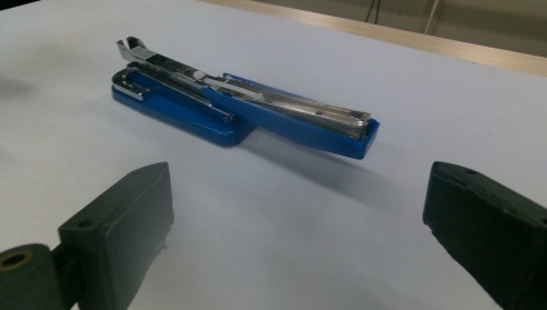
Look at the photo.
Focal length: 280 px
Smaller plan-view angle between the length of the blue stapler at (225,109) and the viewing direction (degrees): 57 degrees
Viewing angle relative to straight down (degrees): 45 degrees
